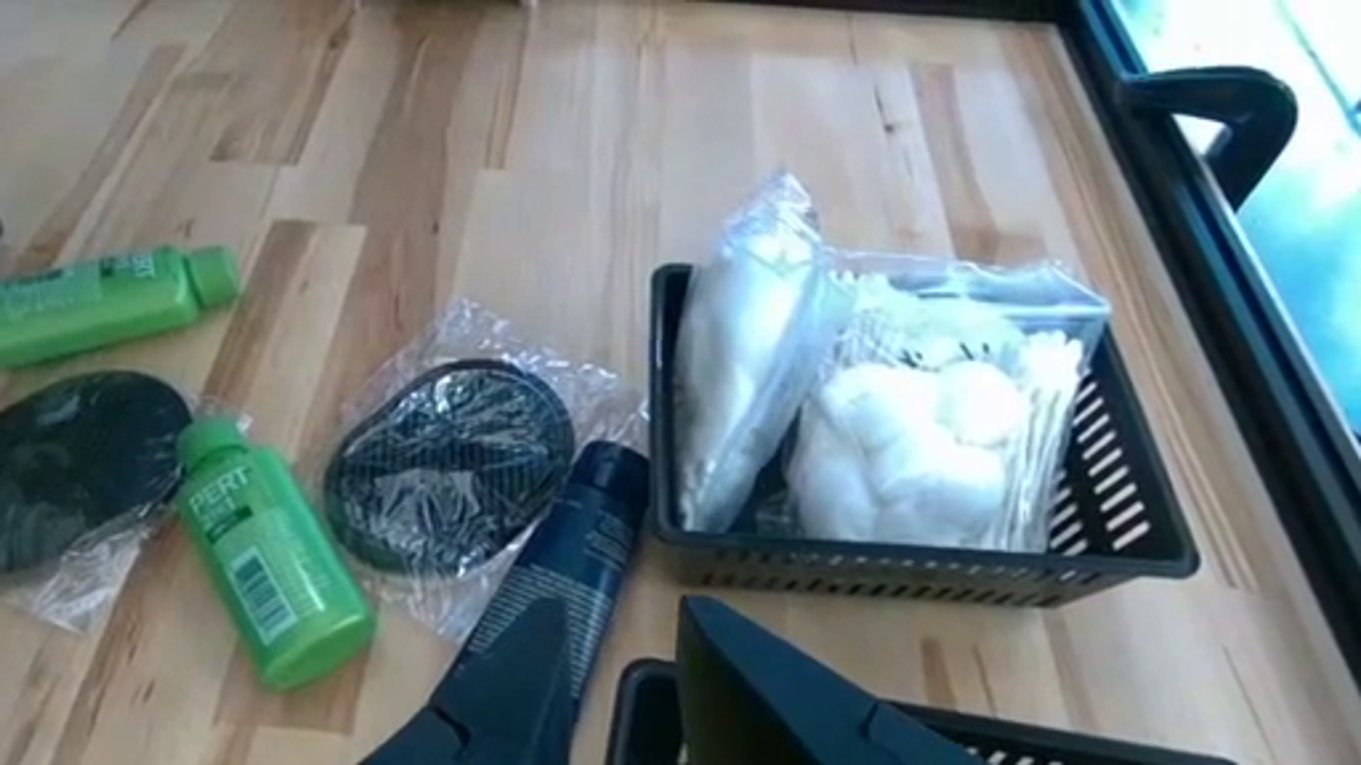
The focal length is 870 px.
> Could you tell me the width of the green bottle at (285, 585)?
4 centimeters.
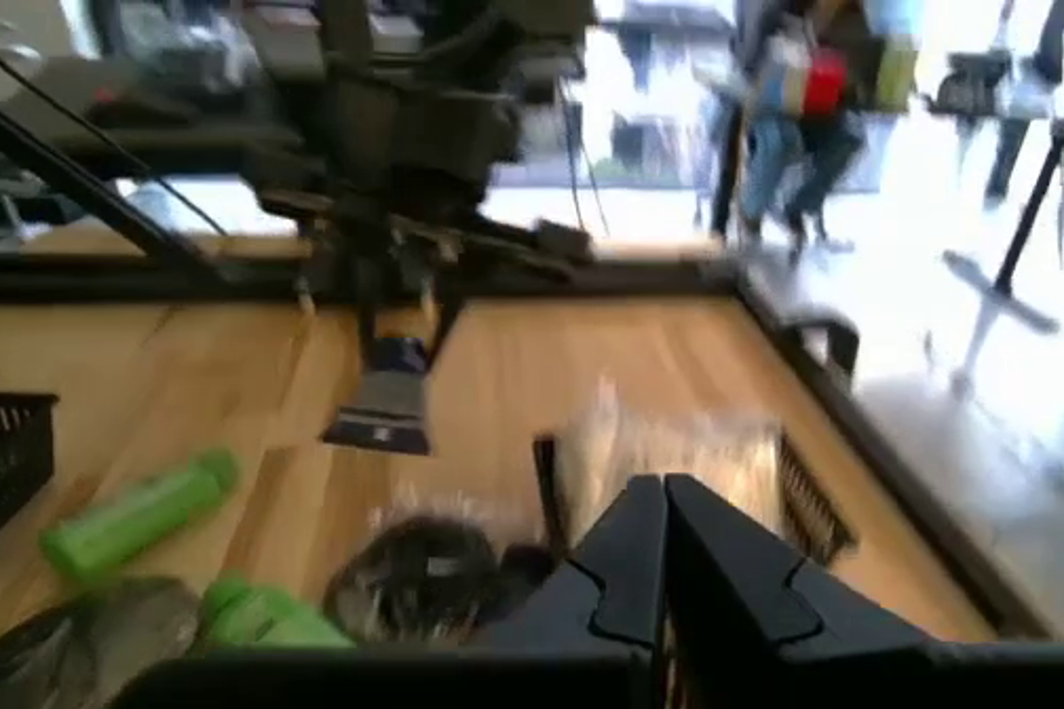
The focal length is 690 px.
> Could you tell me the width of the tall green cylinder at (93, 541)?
3 centimeters.
